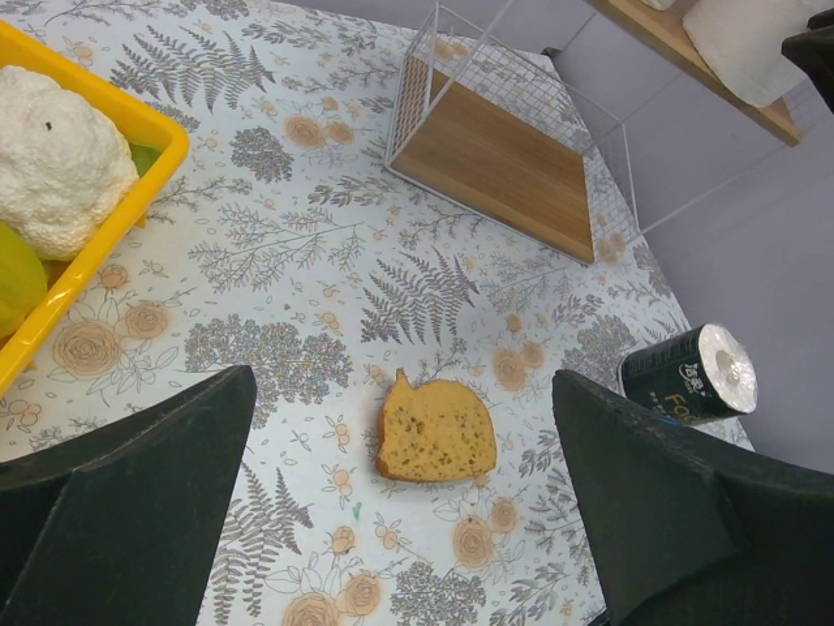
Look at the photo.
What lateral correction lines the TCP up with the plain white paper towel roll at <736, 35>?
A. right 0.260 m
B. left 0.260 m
A. right 0.260 m
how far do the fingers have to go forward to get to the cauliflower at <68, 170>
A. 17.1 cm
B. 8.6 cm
A. 17.1 cm
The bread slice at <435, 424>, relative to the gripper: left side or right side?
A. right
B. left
A. right
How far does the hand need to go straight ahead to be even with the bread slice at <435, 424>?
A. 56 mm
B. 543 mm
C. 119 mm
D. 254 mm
C. 119 mm
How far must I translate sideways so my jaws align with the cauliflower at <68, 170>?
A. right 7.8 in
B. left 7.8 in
B. left 7.8 in
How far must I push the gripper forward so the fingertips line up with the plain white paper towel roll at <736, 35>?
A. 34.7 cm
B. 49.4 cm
A. 34.7 cm
